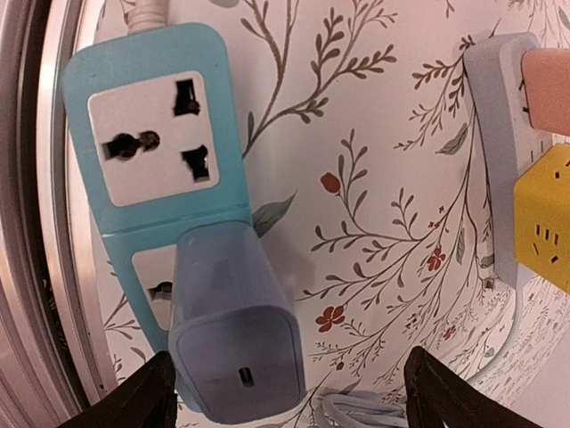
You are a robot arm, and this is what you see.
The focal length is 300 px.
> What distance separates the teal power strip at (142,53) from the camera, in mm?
67
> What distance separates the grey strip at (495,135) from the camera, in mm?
132
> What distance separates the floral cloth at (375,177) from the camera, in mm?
136
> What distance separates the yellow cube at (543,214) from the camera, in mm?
113
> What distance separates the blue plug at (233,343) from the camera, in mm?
57
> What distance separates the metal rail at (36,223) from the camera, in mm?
114
